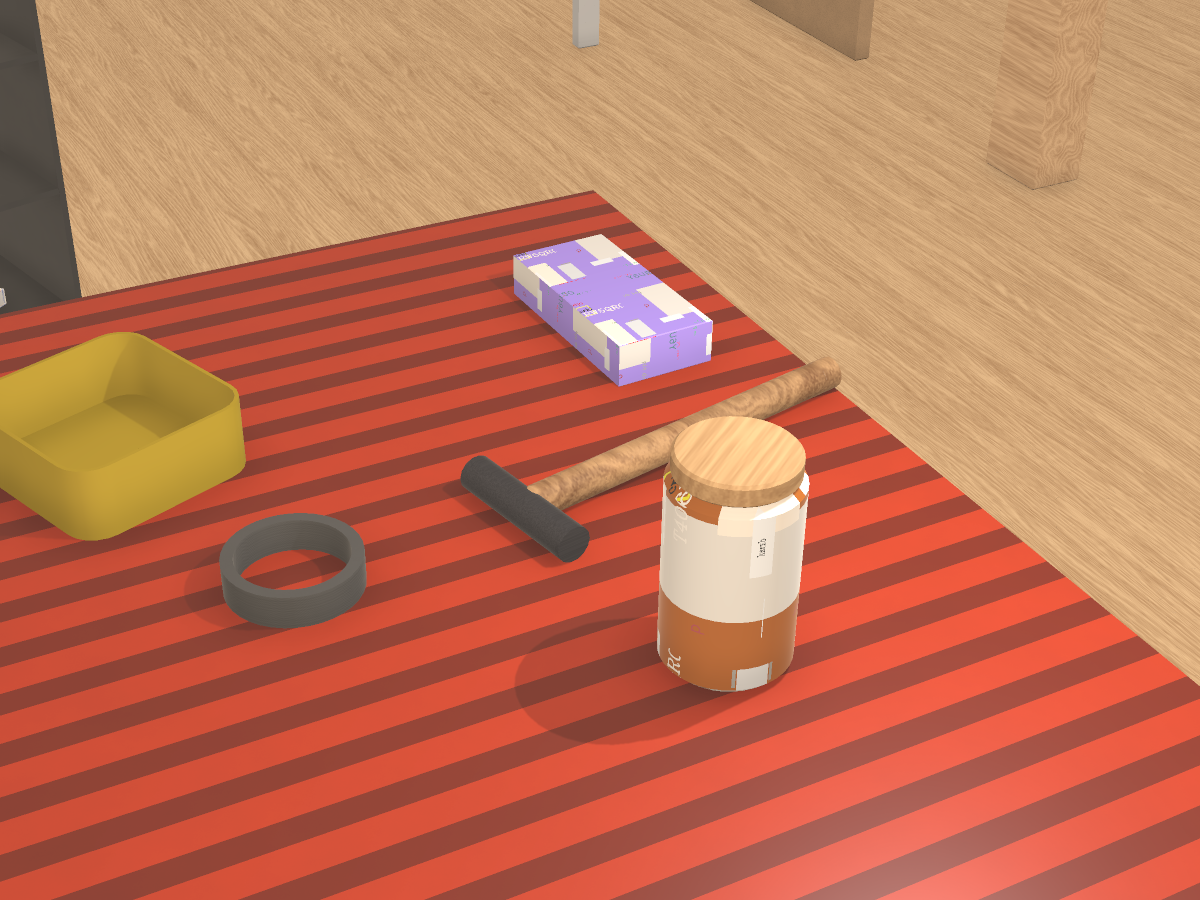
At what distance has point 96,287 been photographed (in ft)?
10.99

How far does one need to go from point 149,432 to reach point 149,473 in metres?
0.11

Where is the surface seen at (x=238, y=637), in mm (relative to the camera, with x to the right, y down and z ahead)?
(-226, 117, 1142)

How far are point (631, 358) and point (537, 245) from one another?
25.0cm

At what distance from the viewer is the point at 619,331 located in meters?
1.40

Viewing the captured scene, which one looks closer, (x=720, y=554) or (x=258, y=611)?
(x=720, y=554)

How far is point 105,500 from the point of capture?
121.3 cm

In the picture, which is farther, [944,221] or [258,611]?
[944,221]

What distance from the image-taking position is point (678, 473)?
3.418 feet

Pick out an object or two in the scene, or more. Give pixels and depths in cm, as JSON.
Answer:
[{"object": "box", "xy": [612, 309], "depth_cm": 143.3}]

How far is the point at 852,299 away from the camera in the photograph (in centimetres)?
335.6

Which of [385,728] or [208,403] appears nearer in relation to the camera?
[385,728]

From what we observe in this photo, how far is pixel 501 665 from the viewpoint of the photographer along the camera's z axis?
3.684 feet

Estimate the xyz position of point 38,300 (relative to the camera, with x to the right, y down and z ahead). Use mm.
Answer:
(-775, -206, 2518)

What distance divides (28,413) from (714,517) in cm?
56.4

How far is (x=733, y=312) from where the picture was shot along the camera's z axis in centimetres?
150.9

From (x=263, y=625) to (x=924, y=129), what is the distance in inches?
123.40

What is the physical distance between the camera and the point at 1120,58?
14.491 feet
